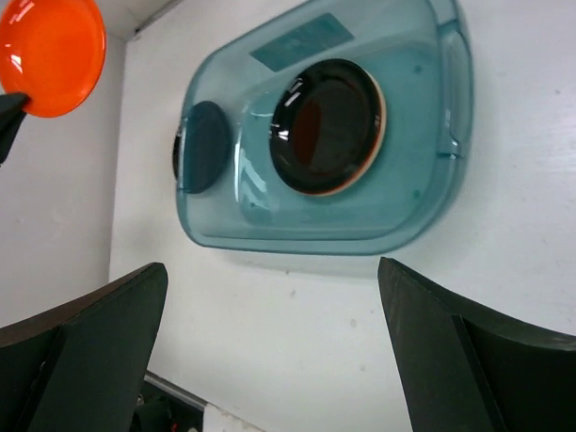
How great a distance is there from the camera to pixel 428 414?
0.324 ft

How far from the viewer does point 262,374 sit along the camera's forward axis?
19.00 inches

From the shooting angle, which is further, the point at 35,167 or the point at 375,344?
the point at 35,167

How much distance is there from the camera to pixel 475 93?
335 mm

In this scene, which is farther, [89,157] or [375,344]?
[89,157]

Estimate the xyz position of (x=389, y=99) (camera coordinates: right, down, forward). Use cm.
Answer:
(10.7, -12.3, 39.3)

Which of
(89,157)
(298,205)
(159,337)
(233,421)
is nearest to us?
(298,205)

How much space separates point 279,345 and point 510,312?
0.879ft

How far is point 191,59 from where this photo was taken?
26.10 inches

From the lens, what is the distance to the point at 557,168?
29.0 centimetres

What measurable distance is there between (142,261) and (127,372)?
2.142 ft

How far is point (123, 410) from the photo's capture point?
0.352ft

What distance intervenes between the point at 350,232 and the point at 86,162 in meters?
0.69

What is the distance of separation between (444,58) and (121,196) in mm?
715

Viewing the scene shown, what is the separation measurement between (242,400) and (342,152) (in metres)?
0.36

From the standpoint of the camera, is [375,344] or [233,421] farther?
[233,421]

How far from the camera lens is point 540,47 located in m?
0.30

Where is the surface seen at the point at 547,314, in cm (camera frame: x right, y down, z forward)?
(20.1, 7.7, 28.6)

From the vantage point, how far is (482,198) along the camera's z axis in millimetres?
324

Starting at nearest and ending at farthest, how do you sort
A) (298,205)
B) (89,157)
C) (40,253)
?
(298,205)
(40,253)
(89,157)

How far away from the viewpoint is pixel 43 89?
0.41 meters

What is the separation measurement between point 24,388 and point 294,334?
404 millimetres

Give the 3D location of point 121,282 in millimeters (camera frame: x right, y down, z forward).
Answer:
(-52, 21, 115)
